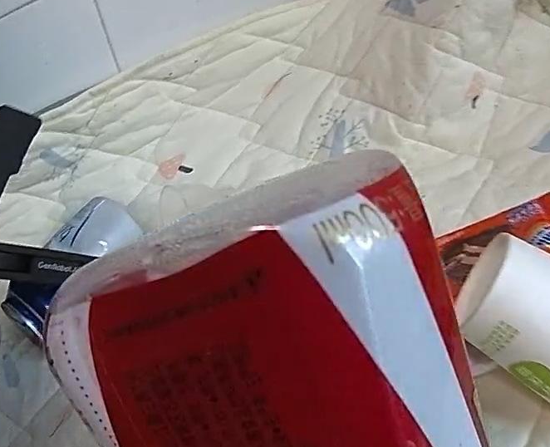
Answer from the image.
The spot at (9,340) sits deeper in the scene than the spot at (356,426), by 309 mm.
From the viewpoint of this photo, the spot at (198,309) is 64 mm away.
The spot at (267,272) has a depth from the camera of 63 mm.
